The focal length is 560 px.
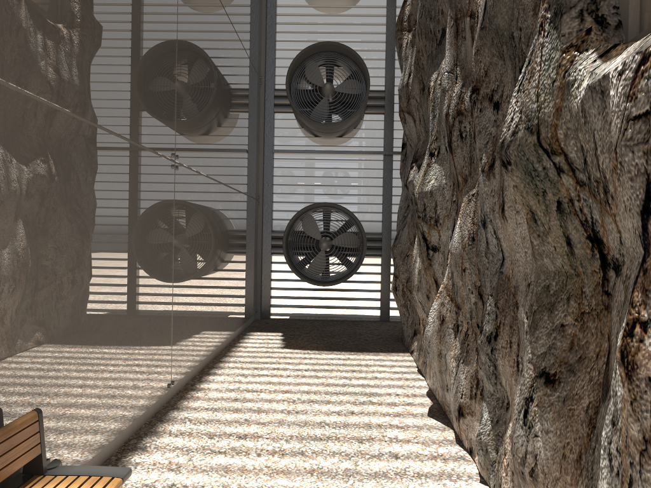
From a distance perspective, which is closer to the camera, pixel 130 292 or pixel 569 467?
pixel 569 467

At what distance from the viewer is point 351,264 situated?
11.8m

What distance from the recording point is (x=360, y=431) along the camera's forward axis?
5.15 meters

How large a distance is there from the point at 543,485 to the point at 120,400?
3.26m

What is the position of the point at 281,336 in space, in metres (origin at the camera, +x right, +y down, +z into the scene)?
(-0.77, 1.64, 9.98)

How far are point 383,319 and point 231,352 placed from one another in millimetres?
4427

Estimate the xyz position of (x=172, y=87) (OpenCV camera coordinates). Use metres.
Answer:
(-1.57, -1.61, 5.79)

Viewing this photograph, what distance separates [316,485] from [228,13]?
7006mm

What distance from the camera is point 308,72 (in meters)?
11.2

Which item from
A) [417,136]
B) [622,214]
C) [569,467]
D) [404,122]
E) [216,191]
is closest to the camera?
[622,214]

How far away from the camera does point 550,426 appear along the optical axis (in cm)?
283

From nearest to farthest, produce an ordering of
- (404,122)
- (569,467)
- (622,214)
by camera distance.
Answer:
(622,214), (569,467), (404,122)

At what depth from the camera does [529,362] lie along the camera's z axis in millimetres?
3081

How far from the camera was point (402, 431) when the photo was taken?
204 inches

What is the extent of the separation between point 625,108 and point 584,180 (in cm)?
68

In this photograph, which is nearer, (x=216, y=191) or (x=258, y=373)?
(x=258, y=373)

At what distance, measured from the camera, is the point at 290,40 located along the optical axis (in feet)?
39.4

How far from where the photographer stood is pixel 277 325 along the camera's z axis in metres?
11.2

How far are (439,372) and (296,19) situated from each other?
30.0 ft

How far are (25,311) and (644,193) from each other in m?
3.07

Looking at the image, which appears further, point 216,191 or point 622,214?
point 216,191

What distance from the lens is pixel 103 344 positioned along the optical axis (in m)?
4.21

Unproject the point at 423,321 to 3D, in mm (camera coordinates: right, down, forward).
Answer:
(1340, 1062, 7691)
